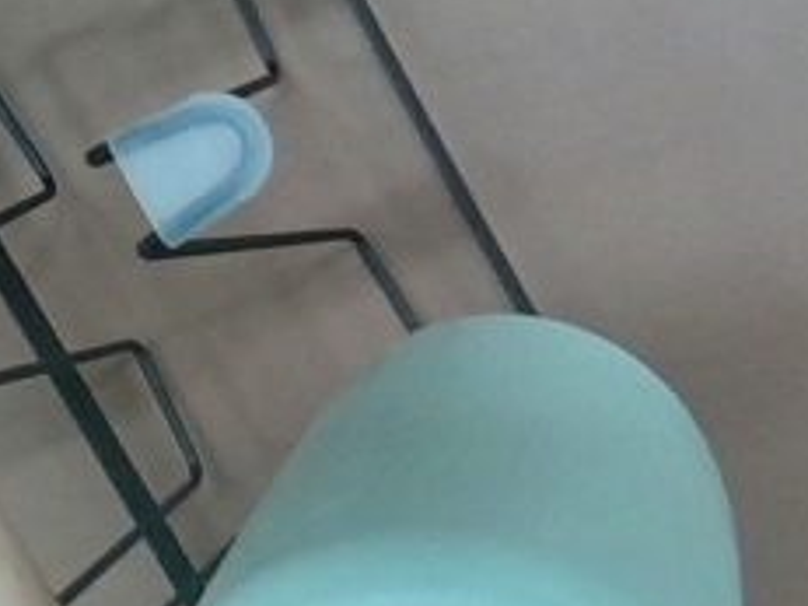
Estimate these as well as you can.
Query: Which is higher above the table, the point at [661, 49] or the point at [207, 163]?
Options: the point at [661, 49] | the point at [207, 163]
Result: the point at [207, 163]
